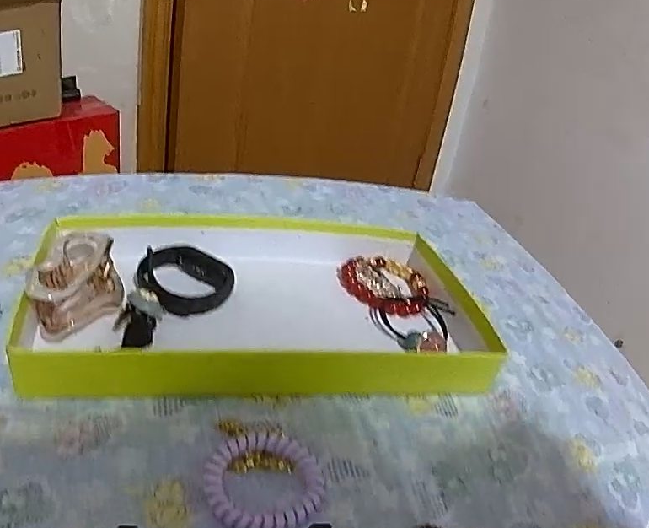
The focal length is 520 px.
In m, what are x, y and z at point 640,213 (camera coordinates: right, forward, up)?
(0.800, 1.143, 0.181)

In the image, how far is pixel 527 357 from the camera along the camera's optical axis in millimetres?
361

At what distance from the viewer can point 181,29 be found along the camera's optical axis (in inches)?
37.37

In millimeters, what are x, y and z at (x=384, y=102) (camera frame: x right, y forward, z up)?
(173, 1356, 440)

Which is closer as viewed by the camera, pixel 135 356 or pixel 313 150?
pixel 135 356

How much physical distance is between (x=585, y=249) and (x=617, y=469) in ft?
3.773

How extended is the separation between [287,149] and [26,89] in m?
0.653

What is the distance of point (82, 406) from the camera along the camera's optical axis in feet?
0.756

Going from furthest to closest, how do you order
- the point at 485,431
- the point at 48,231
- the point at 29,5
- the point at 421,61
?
the point at 421,61 → the point at 29,5 → the point at 48,231 → the point at 485,431

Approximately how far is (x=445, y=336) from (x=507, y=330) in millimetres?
78

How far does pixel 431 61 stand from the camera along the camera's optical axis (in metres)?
1.387

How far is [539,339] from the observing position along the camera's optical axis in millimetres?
389

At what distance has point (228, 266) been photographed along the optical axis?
1.216ft

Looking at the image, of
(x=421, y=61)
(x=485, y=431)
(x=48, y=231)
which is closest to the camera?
(x=485, y=431)

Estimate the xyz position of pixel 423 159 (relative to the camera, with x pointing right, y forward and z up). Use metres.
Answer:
(0.307, 1.562, 0.328)

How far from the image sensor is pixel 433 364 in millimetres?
281

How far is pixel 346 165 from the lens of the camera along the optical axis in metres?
1.389

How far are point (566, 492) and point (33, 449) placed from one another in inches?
11.20

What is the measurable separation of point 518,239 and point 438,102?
1.482 ft

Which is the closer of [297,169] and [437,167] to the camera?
[297,169]

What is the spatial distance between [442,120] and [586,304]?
65.8 cm

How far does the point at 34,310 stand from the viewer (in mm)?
260
